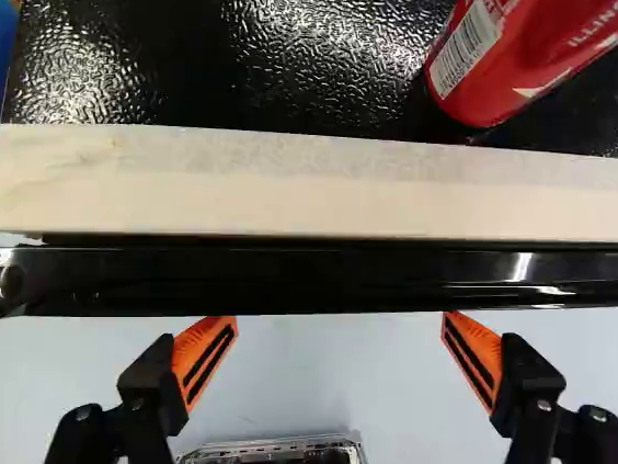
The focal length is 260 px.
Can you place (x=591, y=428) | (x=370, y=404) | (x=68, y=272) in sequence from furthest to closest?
(x=370, y=404)
(x=68, y=272)
(x=591, y=428)

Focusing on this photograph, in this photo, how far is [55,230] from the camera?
0.128 metres

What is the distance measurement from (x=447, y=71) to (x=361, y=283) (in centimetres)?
11.0

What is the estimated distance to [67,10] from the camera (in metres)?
0.151

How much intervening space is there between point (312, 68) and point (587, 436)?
0.671ft

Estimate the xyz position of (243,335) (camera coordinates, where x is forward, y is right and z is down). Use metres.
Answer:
(0.886, -0.218, 0.348)

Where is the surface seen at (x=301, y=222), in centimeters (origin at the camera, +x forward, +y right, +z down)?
(13.0, -0.3, -0.5)

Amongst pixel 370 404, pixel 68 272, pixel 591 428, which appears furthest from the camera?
pixel 370 404

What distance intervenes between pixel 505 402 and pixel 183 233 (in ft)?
0.535

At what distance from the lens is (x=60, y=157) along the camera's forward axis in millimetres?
131

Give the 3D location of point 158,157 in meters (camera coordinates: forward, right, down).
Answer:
(0.132, -0.070, -0.034)

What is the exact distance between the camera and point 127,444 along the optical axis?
0.092m

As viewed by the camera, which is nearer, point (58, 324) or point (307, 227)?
point (307, 227)

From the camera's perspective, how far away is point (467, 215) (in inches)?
5.19

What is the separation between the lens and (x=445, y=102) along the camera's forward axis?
0.131 metres

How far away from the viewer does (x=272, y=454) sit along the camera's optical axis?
0.767 metres

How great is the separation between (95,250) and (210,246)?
2.07 inches

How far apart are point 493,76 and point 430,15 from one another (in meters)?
0.081

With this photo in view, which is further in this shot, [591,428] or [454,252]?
[454,252]

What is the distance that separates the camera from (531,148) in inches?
5.59

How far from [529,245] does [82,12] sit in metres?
0.271

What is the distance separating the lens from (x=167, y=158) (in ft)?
0.434

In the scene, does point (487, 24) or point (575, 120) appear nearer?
point (487, 24)
